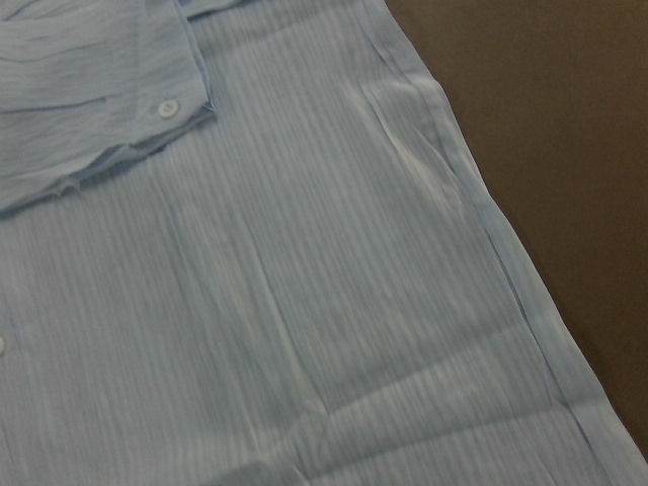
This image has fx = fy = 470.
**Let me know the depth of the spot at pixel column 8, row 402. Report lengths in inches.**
Somewhere near 10.2 inches.

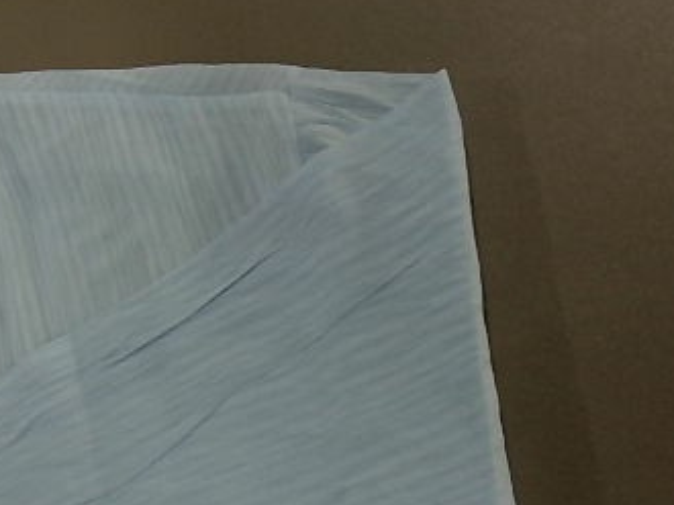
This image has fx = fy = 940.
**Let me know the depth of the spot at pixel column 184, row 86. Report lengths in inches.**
Somewhere near 13.8 inches.

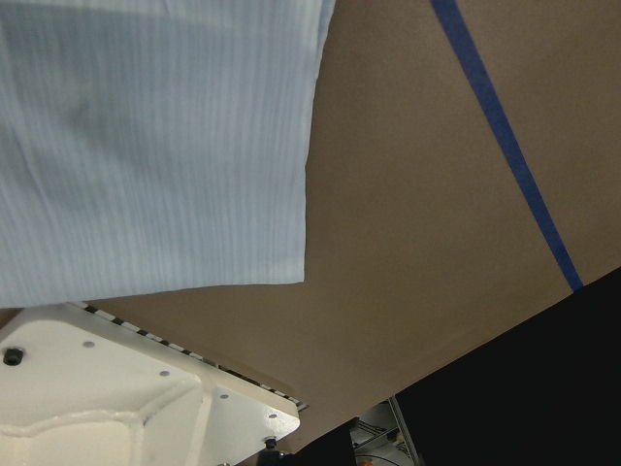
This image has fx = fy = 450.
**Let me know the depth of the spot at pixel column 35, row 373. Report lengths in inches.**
Somewhere near 11.6 inches.

